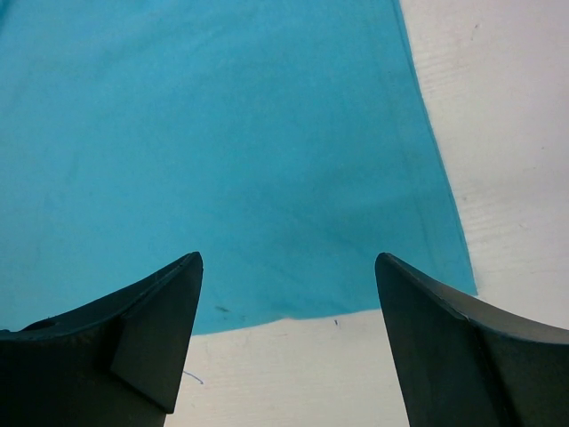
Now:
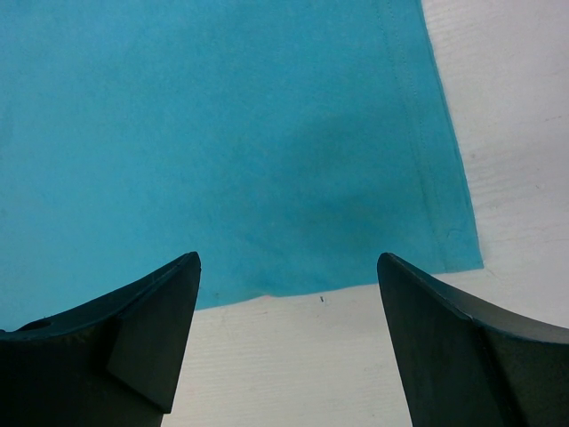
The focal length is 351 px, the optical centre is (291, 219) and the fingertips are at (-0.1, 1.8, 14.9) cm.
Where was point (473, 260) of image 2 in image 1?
[468, 288]
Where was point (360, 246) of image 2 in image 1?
[369, 275]
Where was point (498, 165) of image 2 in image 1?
[486, 207]
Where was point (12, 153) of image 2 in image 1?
[75, 192]
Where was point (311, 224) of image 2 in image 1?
[326, 254]
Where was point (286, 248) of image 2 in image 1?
[305, 276]
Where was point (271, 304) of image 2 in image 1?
[291, 326]
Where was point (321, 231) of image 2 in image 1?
[335, 261]
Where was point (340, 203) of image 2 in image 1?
[350, 236]
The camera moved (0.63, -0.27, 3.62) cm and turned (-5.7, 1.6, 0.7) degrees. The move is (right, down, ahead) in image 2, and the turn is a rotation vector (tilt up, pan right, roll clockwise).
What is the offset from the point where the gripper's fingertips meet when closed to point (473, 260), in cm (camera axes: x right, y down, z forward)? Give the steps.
In image 1: (468, 288)
Lens distortion: small
Without the rotation = (468, 288) rotated by (5.7, -1.6, -0.7) degrees = (454, 250)
Parallax in x = 454 − 473 = -19 px
Pixels from centre = 454 − 291 = 163 px
Depth = (focal length × move right − pixels from centre × move ahead) ÷ parallax = (351 × 0.63 − 163 × 3.62) ÷ (-19) = (221.13 − 590.06) ÷ (-19) = -368.93 ÷ (-19) = 19.4 cm
Right of the camera = (x − centre x) × depth ÷ focal length = (473 − 291) × 19.4 ÷ 351 = 10.1 cm
Down from the camera = (y − centre y) × depth ÷ focal length = (260 − 219) × 19.4 ÷ 351 = 2.3 cm
From the fingertips = (right, down, depth) − fingertips = (10.1, 2.3, 19.4) − (-0.1, 1.8, 14.9) = (10.2, 0.5, 4.5) cm
Between the fingers? no
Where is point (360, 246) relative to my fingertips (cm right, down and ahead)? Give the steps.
In image 1: (369, 275)
Lens distortion: small
Without the rotation = (369, 275) rotated by (5.7, -1.6, -0.7) degrees = (358, 239)
Parallax in y = 239 − 246 = -7 px, too small to triangulate
Depth ≈ 21.2 cm
Right of the camera = (x − centre x) × depth ÷ focal length = (360 − 291) × 21.2 ÷ 351 = 4.2 cm
Down from the camera = (y − centre y) × depth ÷ focal length = (246 − 219) × 21.2 ÷ 351 = 1.6 cm
From the fingertips = (right, down, depth) − fingertips = (4.2, 1.6, 21.2) − (-0.1, 1.8, 14.9) = (4.3, -0.2, 6.3) cm
Between the fingers? no
